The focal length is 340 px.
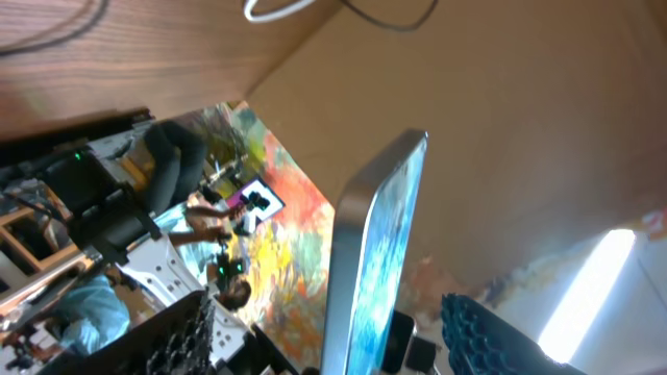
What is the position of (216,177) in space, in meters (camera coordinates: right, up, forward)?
(-0.760, 0.070, 2.175)

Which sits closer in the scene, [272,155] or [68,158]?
[68,158]

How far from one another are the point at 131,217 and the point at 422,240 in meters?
0.71

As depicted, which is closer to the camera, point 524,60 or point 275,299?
point 524,60

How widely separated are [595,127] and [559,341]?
6.622 ft

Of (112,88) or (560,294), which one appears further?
(560,294)

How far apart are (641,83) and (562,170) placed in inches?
8.18

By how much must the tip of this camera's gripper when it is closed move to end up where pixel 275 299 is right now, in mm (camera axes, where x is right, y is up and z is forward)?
(-500, -914, 2785)

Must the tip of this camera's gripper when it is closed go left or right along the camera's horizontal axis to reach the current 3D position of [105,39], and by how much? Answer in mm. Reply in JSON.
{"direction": "left", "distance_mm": 212}

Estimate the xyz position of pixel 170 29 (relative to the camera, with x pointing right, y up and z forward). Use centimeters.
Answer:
(-18.1, 17.5, 37.0)

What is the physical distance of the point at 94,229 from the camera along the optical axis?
1.300ft

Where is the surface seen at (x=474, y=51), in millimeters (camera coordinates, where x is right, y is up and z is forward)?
(296, 289, 708)

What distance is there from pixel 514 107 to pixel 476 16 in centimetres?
20.7

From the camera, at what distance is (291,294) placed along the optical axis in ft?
9.27

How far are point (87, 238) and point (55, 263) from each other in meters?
1.41

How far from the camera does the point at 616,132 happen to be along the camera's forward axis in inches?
26.99

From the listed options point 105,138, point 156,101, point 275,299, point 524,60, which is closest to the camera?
point 105,138

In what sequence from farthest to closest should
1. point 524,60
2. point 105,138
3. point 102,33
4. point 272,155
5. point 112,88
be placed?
1. point 272,155
2. point 524,60
3. point 105,138
4. point 112,88
5. point 102,33

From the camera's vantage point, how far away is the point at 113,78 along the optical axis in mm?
377

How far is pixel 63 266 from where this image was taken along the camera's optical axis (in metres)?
1.41

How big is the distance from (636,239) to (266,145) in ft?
8.10

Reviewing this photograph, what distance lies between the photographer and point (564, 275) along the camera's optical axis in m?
2.37

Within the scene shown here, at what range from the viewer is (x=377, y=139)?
32.97 inches

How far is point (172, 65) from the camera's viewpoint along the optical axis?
0.44 m

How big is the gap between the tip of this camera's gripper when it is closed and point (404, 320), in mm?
163

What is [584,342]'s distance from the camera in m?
2.30

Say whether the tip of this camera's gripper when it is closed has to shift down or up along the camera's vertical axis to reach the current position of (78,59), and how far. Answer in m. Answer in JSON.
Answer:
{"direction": "up", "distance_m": 0.154}
